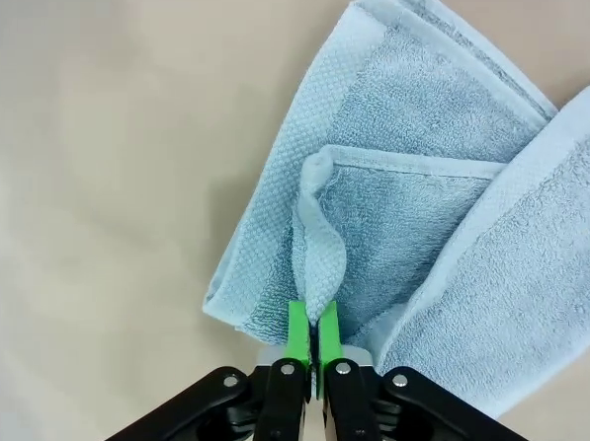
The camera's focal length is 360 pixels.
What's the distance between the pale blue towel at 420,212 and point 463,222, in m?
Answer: about 0.019 m
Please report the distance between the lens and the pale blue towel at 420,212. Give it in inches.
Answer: about 5.5 in
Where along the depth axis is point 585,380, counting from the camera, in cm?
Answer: about 20.1 cm
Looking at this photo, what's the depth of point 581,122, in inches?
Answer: about 4.8 in
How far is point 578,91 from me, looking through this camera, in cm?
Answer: about 13.4 cm
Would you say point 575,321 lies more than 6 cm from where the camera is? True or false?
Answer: true
